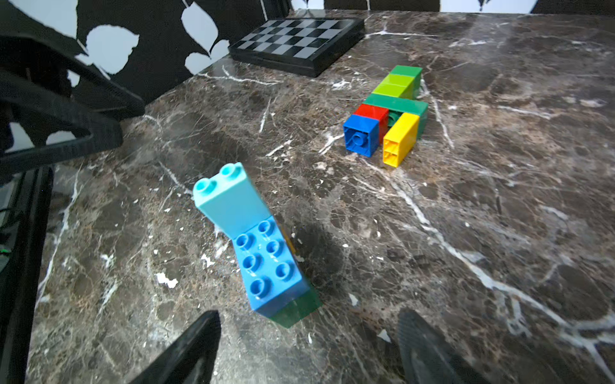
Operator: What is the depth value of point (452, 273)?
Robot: around 15.4 cm
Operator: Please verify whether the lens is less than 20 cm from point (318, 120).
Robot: no
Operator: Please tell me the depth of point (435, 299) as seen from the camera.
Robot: around 14.8 cm
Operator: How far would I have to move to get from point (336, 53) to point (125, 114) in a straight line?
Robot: around 32.8 cm
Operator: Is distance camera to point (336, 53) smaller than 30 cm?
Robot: no
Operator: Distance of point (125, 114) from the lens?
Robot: around 21.9 cm
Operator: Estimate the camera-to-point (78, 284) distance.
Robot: around 24.3 cm
